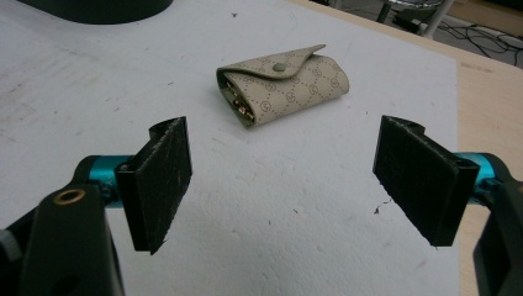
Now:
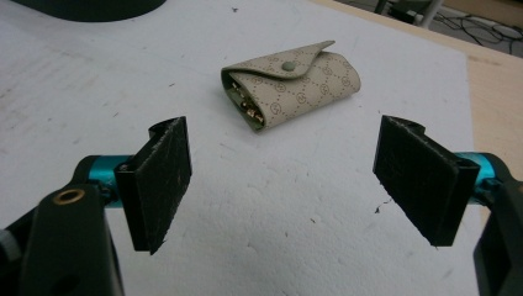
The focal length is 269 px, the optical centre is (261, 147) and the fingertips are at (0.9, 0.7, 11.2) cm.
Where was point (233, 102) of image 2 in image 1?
[227, 100]
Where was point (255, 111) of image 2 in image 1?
[246, 109]
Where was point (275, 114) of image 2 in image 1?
[265, 111]
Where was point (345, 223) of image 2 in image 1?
[327, 214]
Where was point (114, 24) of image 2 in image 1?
[119, 26]
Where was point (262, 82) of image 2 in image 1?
[253, 81]
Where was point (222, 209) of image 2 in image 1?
[211, 197]
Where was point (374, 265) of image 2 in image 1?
[351, 253]
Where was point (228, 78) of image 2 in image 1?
[223, 77]
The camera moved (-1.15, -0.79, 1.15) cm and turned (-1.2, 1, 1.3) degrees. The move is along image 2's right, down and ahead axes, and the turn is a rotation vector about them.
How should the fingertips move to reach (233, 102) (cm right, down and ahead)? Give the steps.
Match in image 1: (227, 100)
Lens distortion: small
With the camera's turn undone = (227, 100) rotated by (1.2, -1, -1.3) degrees = (221, 95)
Shift in x = 221 − 233 = -12 px
Pixels from centre = 221 − 261 = -40 px
Depth = (focal length × move right − pixels from centre × move ahead) ÷ shift = (269 × (-1.15) − (-40) × 1.15) ÷ (-12) = (-309.35 − (-46)) ÷ (-12) = -263.35 ÷ (-12) = 21.9 cm
Right of the camera = (x − centre x) × depth ÷ focal length = (233 − 261) × 21.9 ÷ 269 = -2.3 cm
Down from the camera = (y − centre y) × depth ÷ focal length = (102 − 147) × 21.9 ÷ 269 = -3.7 cm
Offset = (right, down, depth) − fingertips = (-2.3, -3.7, 21.9) − (0.9, 0.7, 11.2) = (-3.2, -4.4, 10.7) cm
Would closing now pinch that exact spot? no
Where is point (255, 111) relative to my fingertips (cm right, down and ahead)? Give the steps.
Match in image 1: (246, 109)
Lens distortion: small
With the camera's turn undone = (246, 109) rotated by (1.2, -1, -1.3) degrees = (240, 104)
Shift in x = 240 − 255 = -15 px
Pixels from centre = 240 − 261 = -21 px
Depth = (focal length × move right − pixels from centre × move ahead) ÷ shift = (269 × (-1.15) − (-21) × 1.15) ÷ (-15) = (-309.35 − (-24.15)) ÷ (-15) = -285.2 ÷ (-15) = 19.0 cm
Right of the camera = (x − centre x) × depth ÷ focal length = (255 − 261) × 19.0 ÷ 269 = -0.4 cm
Down from the camera = (y − centre y) × depth ÷ focal length = (111 − 147) × 19.0 ÷ 269 = -2.5 cm
Offset = (right, down, depth) − fingertips = (-0.4, -2.5, 19.0) − (0.9, 0.7, 11.2) = (-1.3, -3.2, 7.8) cm
Would closing now pinch that exact spot? no
